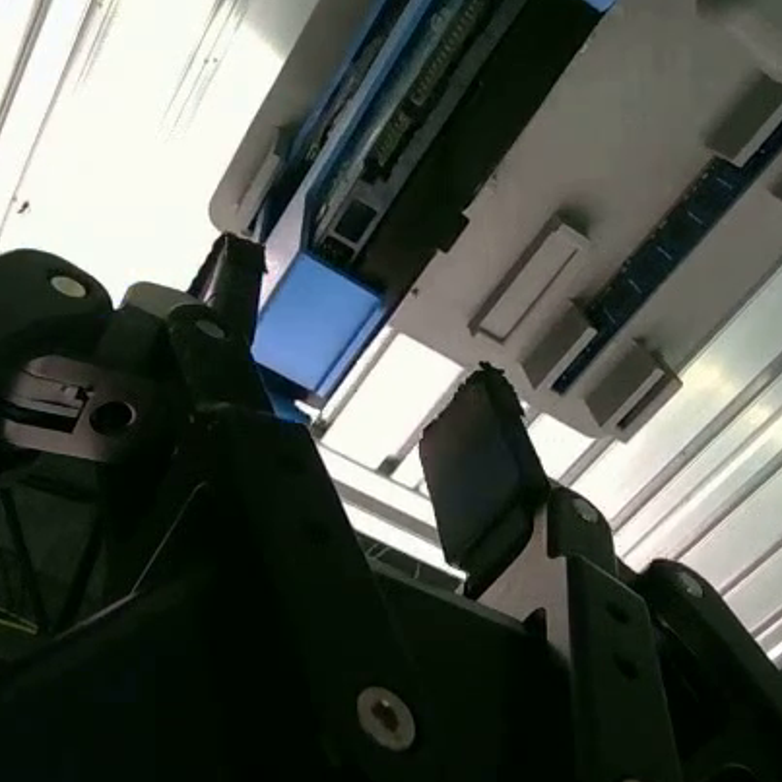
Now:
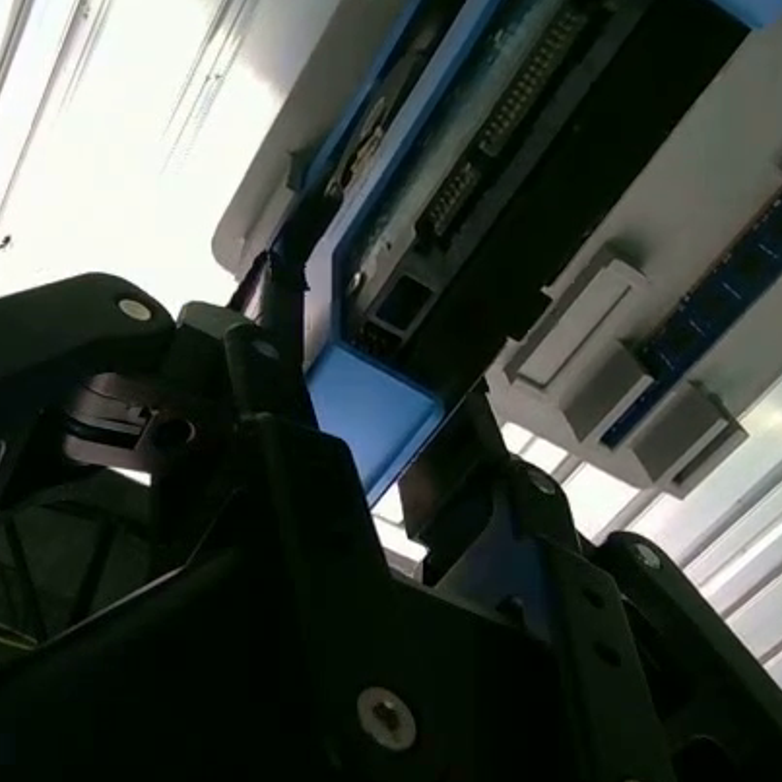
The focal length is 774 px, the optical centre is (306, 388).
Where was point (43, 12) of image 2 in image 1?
[63, 2]
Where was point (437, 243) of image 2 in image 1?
[380, 173]
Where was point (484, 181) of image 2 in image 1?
[414, 124]
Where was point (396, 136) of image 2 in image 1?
[357, 101]
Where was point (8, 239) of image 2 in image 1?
[26, 205]
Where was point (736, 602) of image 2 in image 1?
[683, 548]
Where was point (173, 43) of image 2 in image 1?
[176, 30]
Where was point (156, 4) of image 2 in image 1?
out of view
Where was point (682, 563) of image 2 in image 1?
[633, 510]
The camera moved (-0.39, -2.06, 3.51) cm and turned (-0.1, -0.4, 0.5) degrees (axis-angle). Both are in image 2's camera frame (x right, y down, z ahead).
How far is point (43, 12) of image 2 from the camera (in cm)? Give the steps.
Match in image 1: (63, 2)
Lens distortion: small
Corrected for the turn = (63, 2) rotated by (0.1, 0.4, -0.5) degrees = (65, 3)
Shift in x = 65 − 43 = 22 px
Pixels from centre = 65 − 306 = -241 px
Depth = (focal length × move right − pixels from centre × move ahead) ÷ shift = (774 × (-0.39) − (-241) × 3.51) ÷ 22 = (-301.86 − (-845.91)) ÷ 22 = 544.05 ÷ 22 = 24.7 cm
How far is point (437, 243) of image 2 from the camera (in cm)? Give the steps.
Match in image 1: (380, 173)
Lens distortion: small
Corrected for the turn = (380, 173) rotated by (0.1, 0.4, -0.5) degrees = (384, 171)
Shift in y = 171 − 243 = -72 px
Pixels from centre = 171 − 388 = -217 px
Depth = (focal length × move down − pixels from centre × move ahead) ÷ shift = (774 × (-2.06) − (-217) × 3.51) ÷ (-72) = (-1594.44 − (-761.67)) ÷ (-72) = -832.77 ÷ (-72) = 11.6 cm
